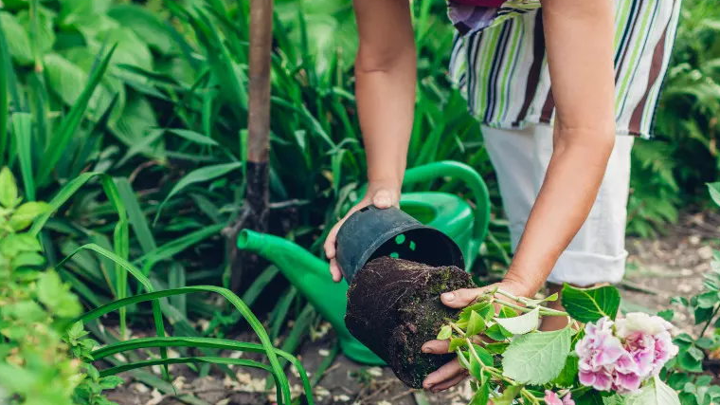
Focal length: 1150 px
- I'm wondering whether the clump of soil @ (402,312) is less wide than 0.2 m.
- yep
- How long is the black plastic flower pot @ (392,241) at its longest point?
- ~0.16 m
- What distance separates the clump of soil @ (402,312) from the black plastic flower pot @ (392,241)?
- ~0.19 m
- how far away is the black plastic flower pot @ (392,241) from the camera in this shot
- ~1.53 m
